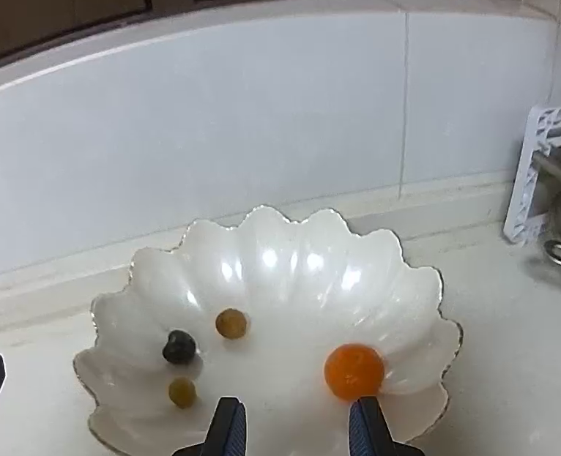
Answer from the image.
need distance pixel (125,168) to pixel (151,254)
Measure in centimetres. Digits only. 8.2
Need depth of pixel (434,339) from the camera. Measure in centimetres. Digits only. 31.0
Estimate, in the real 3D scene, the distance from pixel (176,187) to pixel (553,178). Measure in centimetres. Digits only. 38.4
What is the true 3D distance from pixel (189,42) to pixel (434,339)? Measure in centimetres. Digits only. 30.1
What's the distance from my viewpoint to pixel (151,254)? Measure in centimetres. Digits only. 39.9
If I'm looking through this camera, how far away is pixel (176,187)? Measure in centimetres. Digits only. 41.7
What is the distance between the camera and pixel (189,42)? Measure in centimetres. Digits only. 34.3
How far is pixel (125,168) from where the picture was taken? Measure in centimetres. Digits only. 39.4
